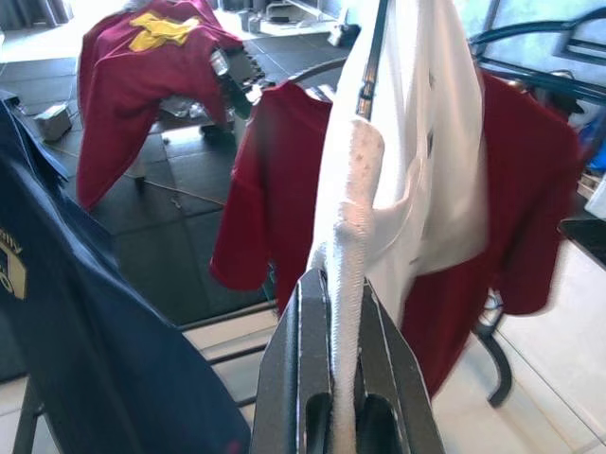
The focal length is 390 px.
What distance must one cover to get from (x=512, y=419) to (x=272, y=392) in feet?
3.522

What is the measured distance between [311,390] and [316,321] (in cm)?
1.5

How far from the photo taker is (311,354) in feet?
0.232

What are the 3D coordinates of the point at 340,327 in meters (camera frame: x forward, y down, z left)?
(0.075, 0.020, -0.007)

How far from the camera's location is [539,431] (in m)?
0.887

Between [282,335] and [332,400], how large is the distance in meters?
0.016

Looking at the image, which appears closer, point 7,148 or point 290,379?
point 290,379

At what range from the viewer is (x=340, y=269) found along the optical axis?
0.081m

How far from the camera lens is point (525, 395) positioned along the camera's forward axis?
93.3cm

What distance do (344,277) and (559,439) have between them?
109.5cm

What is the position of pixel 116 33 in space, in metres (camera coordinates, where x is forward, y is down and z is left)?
(1.183, -0.606, 0.583)

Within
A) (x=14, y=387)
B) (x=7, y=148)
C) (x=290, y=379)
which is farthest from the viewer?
(x=14, y=387)

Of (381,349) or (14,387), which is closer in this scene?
(381,349)

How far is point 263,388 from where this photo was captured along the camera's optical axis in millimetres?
68

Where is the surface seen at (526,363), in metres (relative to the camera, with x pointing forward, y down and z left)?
(0.967, 0.350, -0.573)

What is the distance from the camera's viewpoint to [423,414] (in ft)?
0.212

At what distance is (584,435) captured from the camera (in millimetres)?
871

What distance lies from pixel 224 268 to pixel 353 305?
0.502 metres

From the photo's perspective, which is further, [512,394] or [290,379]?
[512,394]

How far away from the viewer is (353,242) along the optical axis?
0.268 ft

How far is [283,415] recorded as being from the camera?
6.3 centimetres

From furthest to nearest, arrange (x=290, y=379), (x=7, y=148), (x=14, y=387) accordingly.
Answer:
(x=14, y=387), (x=7, y=148), (x=290, y=379)

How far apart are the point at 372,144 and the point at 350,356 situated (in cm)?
5.1
